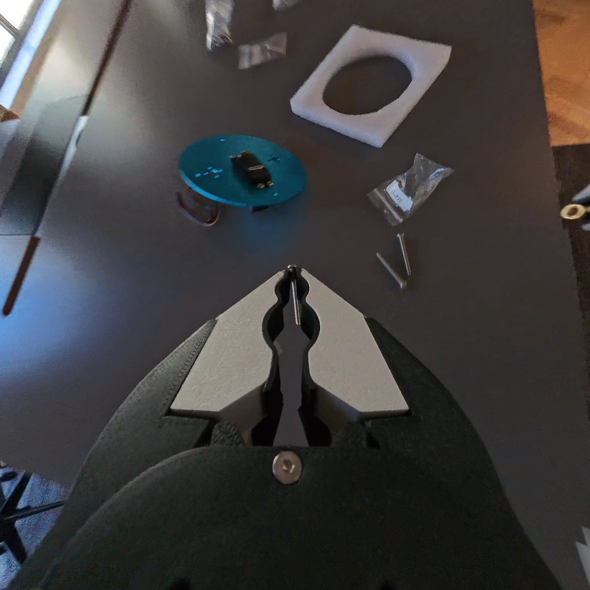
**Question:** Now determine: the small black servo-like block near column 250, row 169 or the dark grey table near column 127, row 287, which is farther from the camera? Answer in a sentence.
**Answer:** Depth comparison of the small black servo-like block near column 250, row 169 and the dark grey table near column 127, row 287: the farther is the dark grey table.

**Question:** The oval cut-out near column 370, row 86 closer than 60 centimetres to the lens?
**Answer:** Yes

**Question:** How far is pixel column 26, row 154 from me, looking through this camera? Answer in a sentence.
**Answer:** The distance from the camera to pixel column 26, row 154 comes out to 41.0 centimetres.

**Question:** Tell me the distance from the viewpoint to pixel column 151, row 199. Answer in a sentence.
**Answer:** From the viewpoint of this photo, pixel column 151, row 199 is 30.8 centimetres away.

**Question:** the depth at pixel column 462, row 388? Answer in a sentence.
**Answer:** Measured from the camera, pixel column 462, row 388 is 17.9 centimetres away.

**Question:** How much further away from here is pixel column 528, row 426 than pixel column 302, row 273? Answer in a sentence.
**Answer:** Taking pixel column 302, row 273 as the reference, pixel column 528, row 426 is farther away by 3.7 centimetres.

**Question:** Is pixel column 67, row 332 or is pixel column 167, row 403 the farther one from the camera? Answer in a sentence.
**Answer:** Of pixel column 67, row 332 and pixel column 167, row 403, the more remote from the camera is pixel column 67, row 332.

